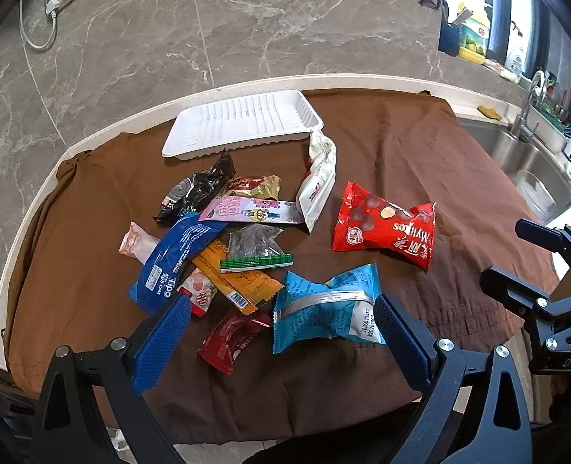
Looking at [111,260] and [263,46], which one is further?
[263,46]

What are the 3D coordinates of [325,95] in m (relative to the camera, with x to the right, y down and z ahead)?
(0.090, -0.310, 0.464)

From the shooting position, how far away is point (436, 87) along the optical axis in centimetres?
45.8

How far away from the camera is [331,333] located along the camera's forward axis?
19.5 cm

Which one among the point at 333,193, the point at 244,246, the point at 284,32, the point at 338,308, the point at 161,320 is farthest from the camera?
the point at 284,32

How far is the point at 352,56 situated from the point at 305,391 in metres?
0.633

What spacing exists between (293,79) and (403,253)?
1.390 ft

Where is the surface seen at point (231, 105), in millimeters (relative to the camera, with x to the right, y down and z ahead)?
(-121, -286, 469)

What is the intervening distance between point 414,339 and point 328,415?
16.3 centimetres

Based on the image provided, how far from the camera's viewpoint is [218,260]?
249 millimetres

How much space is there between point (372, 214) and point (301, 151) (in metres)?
0.199

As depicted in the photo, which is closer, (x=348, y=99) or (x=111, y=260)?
(x=111, y=260)

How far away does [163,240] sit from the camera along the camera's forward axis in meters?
0.243

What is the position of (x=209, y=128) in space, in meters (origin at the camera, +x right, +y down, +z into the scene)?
(-0.165, -0.226, 0.461)

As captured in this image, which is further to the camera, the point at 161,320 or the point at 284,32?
the point at 284,32

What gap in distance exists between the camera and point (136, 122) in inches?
17.05

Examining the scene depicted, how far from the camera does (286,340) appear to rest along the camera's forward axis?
18.6cm

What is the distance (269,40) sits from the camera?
396mm

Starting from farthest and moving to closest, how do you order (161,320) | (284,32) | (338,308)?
(284,32) → (338,308) → (161,320)

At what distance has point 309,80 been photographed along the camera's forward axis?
17.43 inches

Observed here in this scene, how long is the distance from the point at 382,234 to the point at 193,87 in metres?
0.491

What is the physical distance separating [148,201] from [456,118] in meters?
0.788

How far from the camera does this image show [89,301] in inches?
9.52
